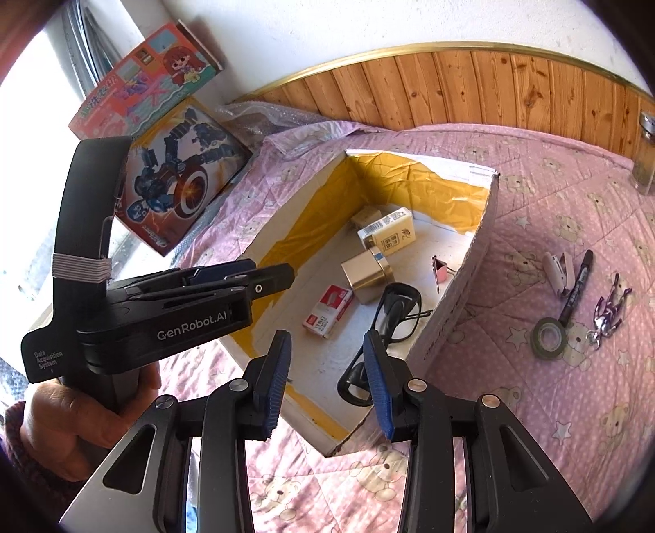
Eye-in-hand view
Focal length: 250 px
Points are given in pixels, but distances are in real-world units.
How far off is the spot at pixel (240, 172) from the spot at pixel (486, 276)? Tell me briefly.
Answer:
29.4 inches or so.
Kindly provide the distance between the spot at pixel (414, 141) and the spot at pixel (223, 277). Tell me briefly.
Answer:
Best guess: 21.3 inches.
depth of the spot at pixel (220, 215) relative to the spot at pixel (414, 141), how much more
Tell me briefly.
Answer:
My estimate is 4.2 inches.
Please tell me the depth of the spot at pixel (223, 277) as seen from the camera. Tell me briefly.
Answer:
Looks like 7.4 inches.
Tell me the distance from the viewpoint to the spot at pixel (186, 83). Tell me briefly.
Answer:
It's roughly 21.6 inches from the lens.
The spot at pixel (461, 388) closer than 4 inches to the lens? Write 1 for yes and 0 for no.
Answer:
0
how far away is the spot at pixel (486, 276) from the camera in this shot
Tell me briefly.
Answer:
It's 10.7 inches away.
